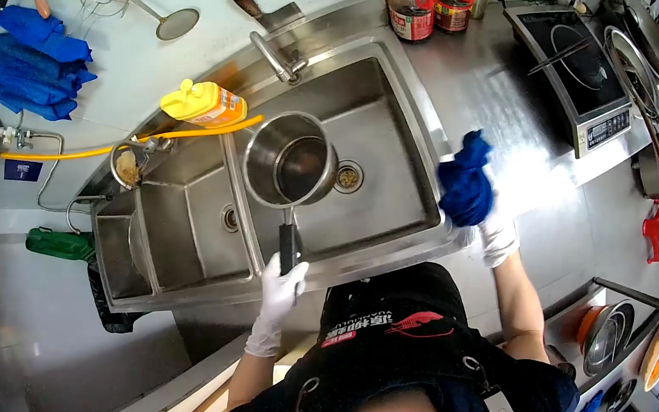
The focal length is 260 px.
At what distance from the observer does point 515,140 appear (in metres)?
0.507

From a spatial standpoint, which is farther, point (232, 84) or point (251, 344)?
point (232, 84)

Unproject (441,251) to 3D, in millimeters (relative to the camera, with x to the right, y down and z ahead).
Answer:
(247, 100, 530)

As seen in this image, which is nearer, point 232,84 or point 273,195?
point 273,195

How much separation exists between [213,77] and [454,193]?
659 mm

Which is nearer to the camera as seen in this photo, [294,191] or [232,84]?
[294,191]

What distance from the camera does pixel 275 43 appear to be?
549mm

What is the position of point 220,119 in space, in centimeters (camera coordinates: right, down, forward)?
(-28.2, -22.4, 60.3)

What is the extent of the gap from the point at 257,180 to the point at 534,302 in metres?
0.606

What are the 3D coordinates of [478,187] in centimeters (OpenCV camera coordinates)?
(22.8, -2.8, 35.0)

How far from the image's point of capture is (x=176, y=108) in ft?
1.694

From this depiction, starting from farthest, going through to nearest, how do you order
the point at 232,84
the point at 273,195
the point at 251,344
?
1. the point at 232,84
2. the point at 273,195
3. the point at 251,344

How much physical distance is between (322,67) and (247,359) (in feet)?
2.322

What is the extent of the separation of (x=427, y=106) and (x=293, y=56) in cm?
35.5

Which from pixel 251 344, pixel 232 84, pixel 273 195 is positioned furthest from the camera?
pixel 232 84

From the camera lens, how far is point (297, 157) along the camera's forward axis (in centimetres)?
56.7

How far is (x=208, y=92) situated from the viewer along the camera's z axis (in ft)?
1.622

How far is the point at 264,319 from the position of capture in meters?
0.398

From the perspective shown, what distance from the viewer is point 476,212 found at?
36.2 cm

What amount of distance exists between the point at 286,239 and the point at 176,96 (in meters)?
0.388

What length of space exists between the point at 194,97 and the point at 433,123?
0.551 meters

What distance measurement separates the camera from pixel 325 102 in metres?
0.815

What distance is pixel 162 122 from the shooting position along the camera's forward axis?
0.704 metres
